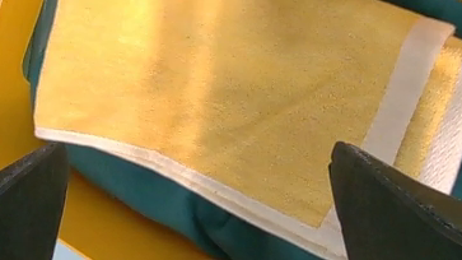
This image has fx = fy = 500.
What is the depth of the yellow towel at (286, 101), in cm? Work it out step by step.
True span ≈ 23.0 cm
Opposite edges: (56, 11), (457, 169)
Span in the image = √((457 - 56)² + (169 - 11)²) = 431 px
Distance from the camera = focal length · true span / span in the image = 500 · 23.0 / 431 = 26.7 cm
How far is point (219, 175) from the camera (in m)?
0.27
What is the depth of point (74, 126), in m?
0.29
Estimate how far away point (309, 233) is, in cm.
23.2
